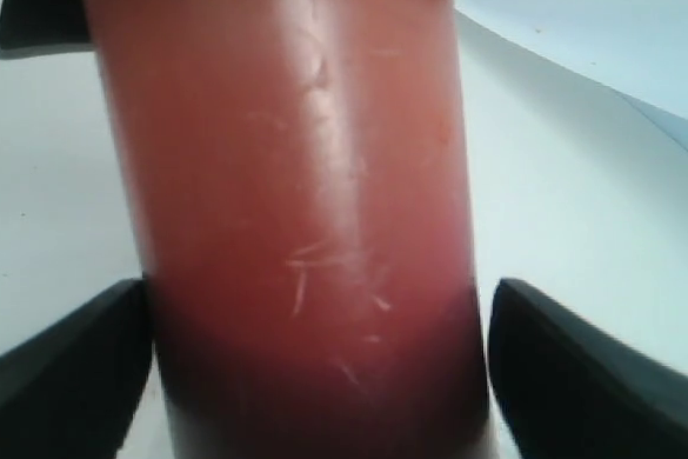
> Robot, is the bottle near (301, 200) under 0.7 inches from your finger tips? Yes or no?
no
